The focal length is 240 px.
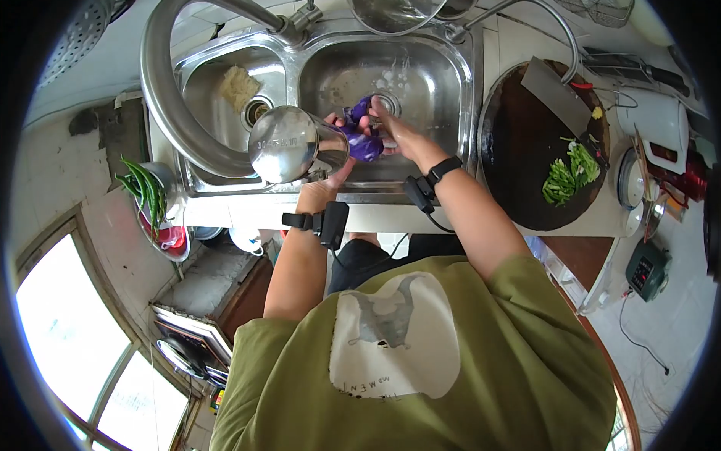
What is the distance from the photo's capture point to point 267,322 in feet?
0.960

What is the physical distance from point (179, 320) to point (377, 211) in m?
1.042

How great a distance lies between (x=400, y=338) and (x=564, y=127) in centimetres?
50.5

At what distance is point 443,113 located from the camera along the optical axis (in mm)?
496

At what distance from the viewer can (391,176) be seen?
64.1 cm

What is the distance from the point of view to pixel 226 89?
0.495 meters

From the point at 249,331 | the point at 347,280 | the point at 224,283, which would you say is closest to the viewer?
the point at 249,331

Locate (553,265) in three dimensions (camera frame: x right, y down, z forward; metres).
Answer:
(1.477, 0.309, 1.334)

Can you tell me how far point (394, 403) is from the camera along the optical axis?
0.519ft

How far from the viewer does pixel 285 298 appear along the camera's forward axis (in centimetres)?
32.1

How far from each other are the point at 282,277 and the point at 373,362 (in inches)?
7.80

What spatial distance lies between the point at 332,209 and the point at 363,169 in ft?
1.137

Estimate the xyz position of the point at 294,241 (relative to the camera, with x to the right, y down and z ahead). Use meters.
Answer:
(-0.101, 0.025, 0.347)

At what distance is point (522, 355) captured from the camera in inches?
5.48

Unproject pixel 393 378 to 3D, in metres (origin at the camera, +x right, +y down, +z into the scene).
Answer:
(0.028, 0.132, 0.169)

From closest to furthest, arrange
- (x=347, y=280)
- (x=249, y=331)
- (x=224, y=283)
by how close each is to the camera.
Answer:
1. (x=249, y=331)
2. (x=347, y=280)
3. (x=224, y=283)

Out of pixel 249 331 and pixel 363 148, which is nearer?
pixel 249 331

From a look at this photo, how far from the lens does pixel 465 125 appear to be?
410 millimetres

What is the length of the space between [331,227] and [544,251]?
1.327 metres

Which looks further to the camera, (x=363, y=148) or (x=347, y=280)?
(x=347, y=280)

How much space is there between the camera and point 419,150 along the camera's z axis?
38.8cm

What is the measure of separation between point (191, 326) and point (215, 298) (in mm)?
218
